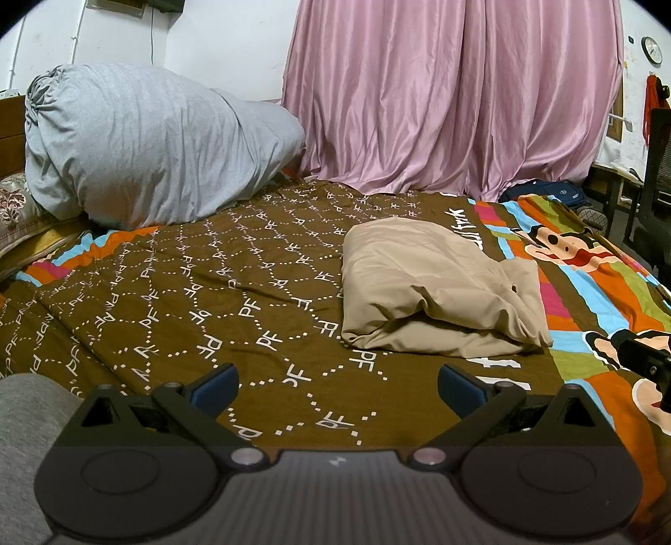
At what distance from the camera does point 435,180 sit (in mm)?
1253

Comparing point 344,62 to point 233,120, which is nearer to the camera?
point 233,120

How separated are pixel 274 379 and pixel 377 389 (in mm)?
95

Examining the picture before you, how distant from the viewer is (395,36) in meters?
0.93

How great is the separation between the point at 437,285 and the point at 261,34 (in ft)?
5.31

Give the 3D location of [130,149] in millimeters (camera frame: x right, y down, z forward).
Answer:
(-473, -323, 534)

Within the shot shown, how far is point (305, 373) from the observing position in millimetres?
292

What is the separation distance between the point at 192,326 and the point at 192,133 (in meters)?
0.61

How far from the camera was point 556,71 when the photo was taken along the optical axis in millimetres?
931

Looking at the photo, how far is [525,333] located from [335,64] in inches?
51.80

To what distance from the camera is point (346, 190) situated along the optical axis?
100.7 cm

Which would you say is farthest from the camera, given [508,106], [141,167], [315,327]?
[508,106]

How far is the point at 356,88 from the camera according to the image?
3.733ft

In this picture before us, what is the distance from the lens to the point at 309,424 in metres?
0.22

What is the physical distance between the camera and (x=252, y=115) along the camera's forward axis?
902 mm

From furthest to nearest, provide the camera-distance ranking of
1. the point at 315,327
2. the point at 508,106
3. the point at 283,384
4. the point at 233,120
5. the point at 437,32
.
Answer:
the point at 508,106 → the point at 437,32 → the point at 233,120 → the point at 315,327 → the point at 283,384

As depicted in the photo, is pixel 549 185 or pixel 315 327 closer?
pixel 315 327

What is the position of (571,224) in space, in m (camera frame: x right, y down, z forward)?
(0.779, -0.225, 0.813)

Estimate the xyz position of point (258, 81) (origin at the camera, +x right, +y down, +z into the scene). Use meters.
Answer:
(-0.407, -1.059, 1.275)

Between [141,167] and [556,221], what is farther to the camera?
[556,221]

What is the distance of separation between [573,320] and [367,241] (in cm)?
36.9

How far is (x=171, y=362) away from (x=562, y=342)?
1.595ft

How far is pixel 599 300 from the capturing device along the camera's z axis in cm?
46.6
